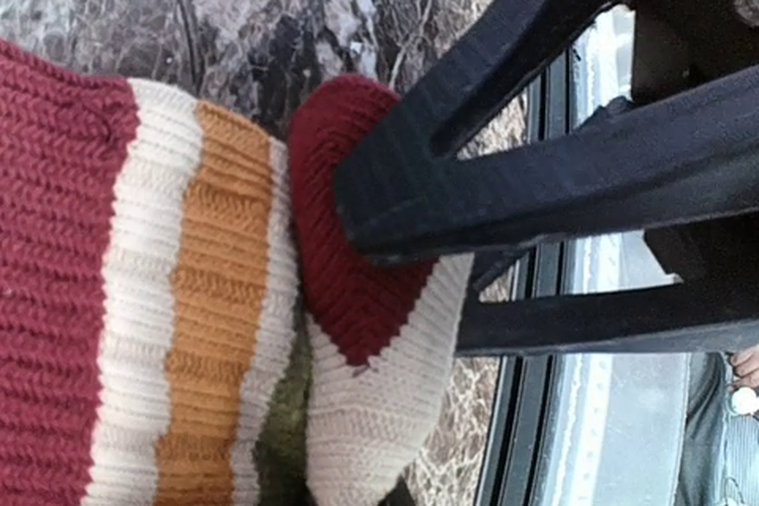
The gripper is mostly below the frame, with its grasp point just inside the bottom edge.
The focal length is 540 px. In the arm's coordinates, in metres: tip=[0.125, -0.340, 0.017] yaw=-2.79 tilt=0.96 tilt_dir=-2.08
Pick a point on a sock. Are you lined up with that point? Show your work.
Sock: pixel (383, 324)
Going straight down, the gripper lands at: (349, 491)
Error right in the image ≈ -0.009 m, after correcting for the viewing angle (in raw pixels, the point is right of the landing spot)
Error up in the image ≈ 0.033 m
Image right, in the arm's axes = (cos(yaw), sin(yaw)) = (cos(-2.79), sin(-2.79)) = (-0.939, -0.344)
Image up, in the arm's axes = (-sin(yaw), cos(yaw)) = (0.344, -0.939)
Move = error right · image right + error up · image up = -0.009 · (-0.939, -0.344) + 0.033 · (0.344, -0.939) = (0.020, -0.028) m
Goal = tip + move = (0.125, -0.340) + (0.020, -0.028) = (0.145, -0.368) m
Distance to move = √(0.020² + (-0.028)²) = 0.034 m
Lined up (within 0.02 m)? 0.034 ≥ 0.02, so no
